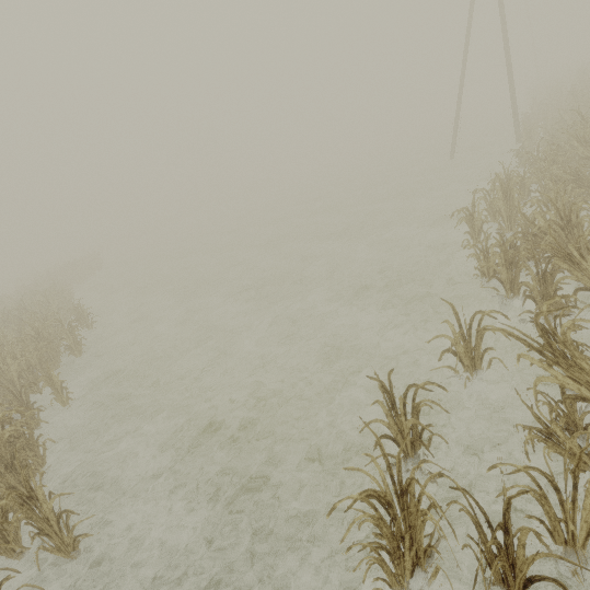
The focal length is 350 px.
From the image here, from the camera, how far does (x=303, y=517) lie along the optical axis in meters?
4.39

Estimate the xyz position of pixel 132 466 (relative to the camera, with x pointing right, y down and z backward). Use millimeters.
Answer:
(-2889, 3070, -6244)

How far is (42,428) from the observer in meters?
8.32

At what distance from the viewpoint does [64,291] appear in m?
19.2

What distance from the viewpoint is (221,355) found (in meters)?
9.64

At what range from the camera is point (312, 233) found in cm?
1965

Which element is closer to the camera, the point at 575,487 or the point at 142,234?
the point at 575,487

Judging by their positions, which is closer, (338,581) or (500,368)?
(338,581)

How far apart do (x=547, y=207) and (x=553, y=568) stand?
6635 mm

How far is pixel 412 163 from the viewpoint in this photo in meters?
30.9

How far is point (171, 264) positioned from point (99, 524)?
876 inches

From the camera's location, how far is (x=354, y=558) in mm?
3757

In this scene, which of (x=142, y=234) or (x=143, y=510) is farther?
(x=142, y=234)

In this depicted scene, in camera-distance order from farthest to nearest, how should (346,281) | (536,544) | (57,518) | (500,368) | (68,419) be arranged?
(346,281) → (68,419) → (500,368) → (57,518) → (536,544)

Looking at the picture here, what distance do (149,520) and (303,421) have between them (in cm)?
269

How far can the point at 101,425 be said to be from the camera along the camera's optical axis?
25.9 ft

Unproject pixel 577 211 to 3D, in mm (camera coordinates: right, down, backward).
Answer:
(4701, -1383, -5776)

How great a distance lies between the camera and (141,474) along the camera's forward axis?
5981 millimetres

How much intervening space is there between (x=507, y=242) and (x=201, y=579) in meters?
6.81

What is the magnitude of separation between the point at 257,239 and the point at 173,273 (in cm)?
585

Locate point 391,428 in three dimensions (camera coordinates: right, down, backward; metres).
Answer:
(1.10, 1.52, -3.93)

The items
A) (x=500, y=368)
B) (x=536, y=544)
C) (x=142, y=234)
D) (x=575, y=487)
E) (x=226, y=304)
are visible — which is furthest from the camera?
(x=142, y=234)
